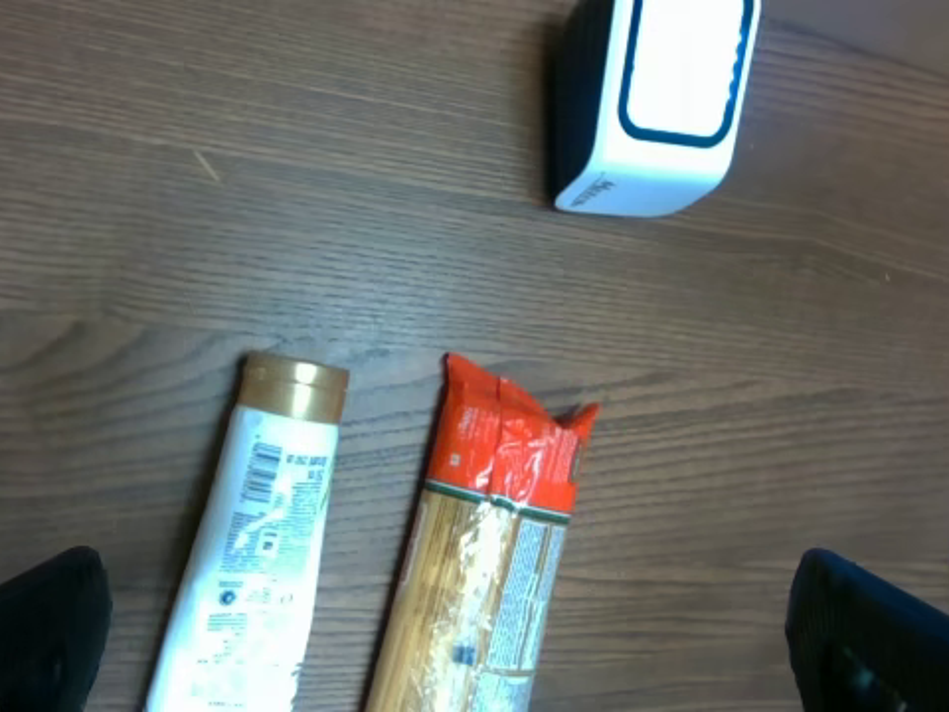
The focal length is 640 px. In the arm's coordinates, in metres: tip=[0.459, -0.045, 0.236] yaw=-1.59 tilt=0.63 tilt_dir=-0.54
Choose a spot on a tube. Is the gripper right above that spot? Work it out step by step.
Tube: pixel (236, 633)
Going straight down, the gripper lands at: (278, 467)
Error right in the picture ~ -0.016 m
Error up in the picture ~ -0.074 m
Picture right, in the arm's axes = (cos(yaw), sin(yaw)) = (cos(-1.59), sin(-1.59)) = (-0.019, -1.000)
Picture up, in the arm's axes = (-sin(yaw), cos(yaw)) = (1.000, -0.019)
Move = error right * picture right + error up * picture up = -0.016 * (-0.019, -1.000) + (-0.074) * (1.000, -0.019) = (-0.074, 0.017) m
Goal = tip + move = (0.459, -0.045) + (-0.074, 0.017) = (0.385, -0.028) m
Length of the move = sqrt((-0.074)**2 + 0.017**2) = 0.076 m
Lined up (within 0.02 m)? 0.076 >= 0.02, so no
